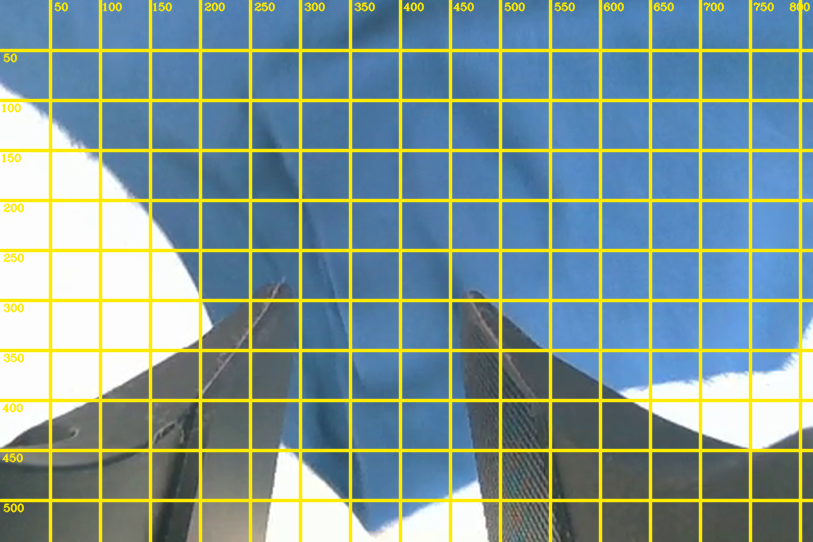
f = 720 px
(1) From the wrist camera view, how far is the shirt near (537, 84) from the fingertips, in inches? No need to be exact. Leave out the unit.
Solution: 4
